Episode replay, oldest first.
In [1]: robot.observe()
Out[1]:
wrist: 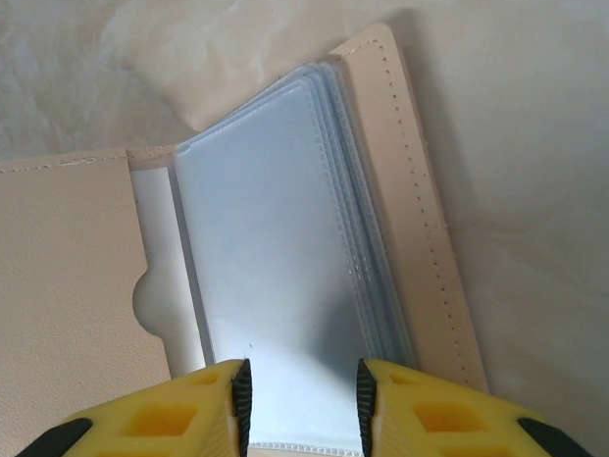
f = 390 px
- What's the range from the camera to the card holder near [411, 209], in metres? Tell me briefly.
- The camera is 0.09 m from the card holder near [411, 209].
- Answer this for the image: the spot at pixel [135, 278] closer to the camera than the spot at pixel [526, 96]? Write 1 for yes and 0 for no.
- 0
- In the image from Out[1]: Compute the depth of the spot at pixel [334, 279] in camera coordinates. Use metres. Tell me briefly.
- 0.10 m, roughly.
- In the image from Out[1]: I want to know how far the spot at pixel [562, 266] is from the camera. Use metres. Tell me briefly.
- That's 0.08 m.
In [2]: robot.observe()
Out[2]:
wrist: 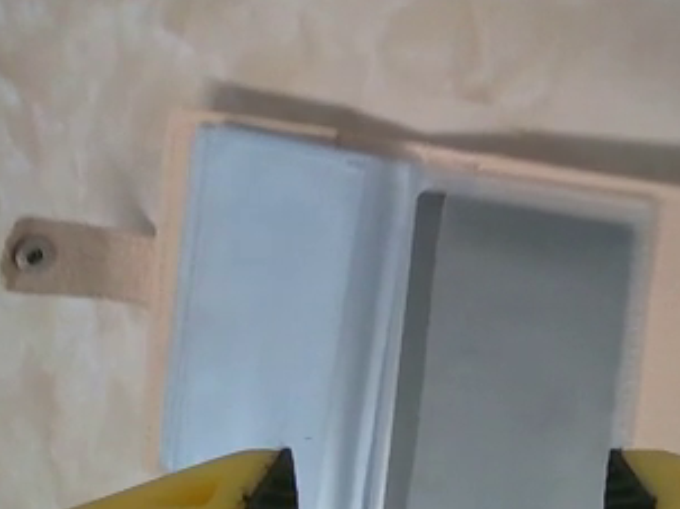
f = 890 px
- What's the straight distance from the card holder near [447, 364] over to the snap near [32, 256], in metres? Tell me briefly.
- It comes to 0.13 m.
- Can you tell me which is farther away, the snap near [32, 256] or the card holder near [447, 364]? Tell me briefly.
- The snap, I'd say.
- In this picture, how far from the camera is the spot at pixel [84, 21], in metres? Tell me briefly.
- Roughly 0.30 m.
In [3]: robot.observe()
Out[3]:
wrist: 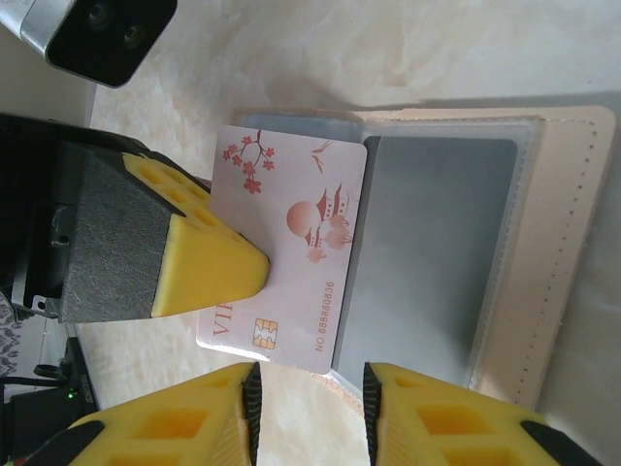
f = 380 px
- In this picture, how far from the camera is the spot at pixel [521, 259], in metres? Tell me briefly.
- Its depth is about 0.10 m.
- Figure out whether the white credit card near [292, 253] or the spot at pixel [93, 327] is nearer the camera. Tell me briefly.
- The white credit card near [292, 253], I think.
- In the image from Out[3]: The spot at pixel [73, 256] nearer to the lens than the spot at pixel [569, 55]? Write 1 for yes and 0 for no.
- 0
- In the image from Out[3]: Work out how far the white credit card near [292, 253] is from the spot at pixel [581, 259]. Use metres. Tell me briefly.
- Roughly 0.09 m in a straight line.
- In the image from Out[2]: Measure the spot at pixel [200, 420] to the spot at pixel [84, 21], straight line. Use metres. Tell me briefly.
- Roughly 0.14 m in a straight line.
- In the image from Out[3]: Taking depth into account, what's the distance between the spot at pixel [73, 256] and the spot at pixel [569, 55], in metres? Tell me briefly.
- About 0.15 m apart.
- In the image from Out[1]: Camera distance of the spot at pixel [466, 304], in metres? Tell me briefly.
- Maybe 0.09 m.
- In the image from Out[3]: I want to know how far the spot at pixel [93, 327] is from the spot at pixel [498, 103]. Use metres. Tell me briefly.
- Approximately 0.45 m.
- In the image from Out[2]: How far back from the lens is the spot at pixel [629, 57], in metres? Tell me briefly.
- The spot at pixel [629, 57] sits about 0.17 m away.
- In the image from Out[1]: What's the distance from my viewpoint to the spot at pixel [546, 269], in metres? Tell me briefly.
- Around 0.08 m.
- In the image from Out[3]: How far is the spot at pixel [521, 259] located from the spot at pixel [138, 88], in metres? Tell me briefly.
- Just about 0.37 m.
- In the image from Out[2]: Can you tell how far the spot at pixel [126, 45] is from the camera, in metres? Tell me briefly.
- Estimated at 0.28 m.
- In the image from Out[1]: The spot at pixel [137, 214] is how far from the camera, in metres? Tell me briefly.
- Depth: 0.13 m.
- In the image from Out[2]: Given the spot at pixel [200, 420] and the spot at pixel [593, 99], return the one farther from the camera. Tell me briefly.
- Looks like the spot at pixel [200, 420].
